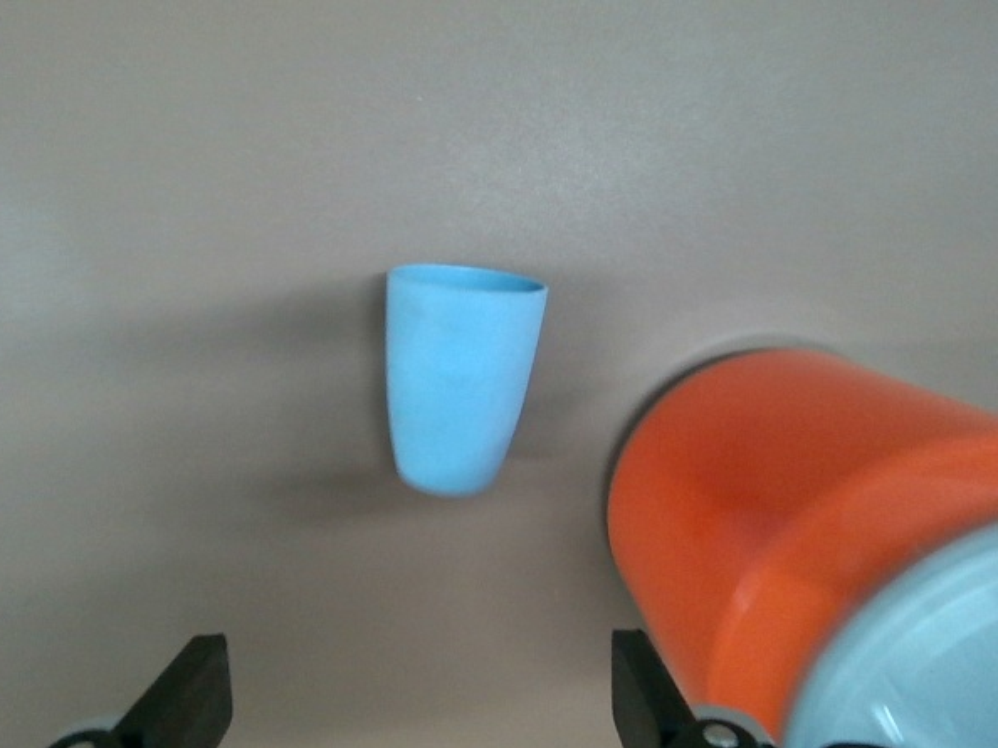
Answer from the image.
* **the light-blue cup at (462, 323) from fingertips, gripper axes:** right by 1 centimetre, up by 8 centimetres and forward by 14 centimetres
